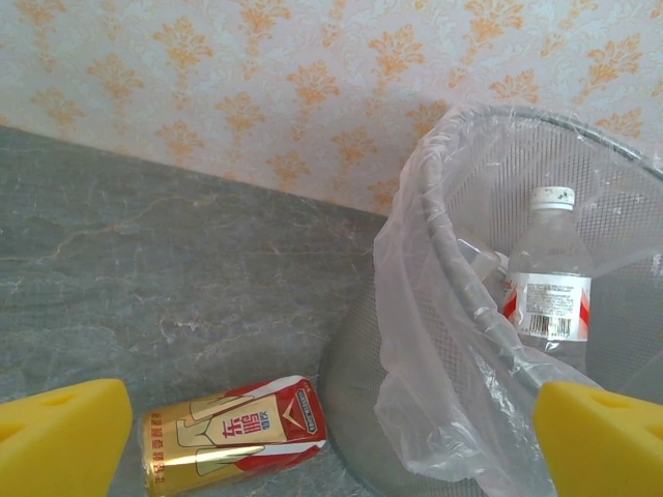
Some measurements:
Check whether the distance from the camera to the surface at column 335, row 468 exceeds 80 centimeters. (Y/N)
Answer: N.
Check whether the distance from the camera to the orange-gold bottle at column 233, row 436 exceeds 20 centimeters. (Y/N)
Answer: Y.
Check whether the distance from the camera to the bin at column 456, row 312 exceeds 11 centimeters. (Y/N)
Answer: Y.
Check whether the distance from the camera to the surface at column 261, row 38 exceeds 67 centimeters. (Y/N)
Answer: N.
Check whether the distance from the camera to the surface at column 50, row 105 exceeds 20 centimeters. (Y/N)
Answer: Y.
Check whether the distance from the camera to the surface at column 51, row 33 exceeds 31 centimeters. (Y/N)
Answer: Y.
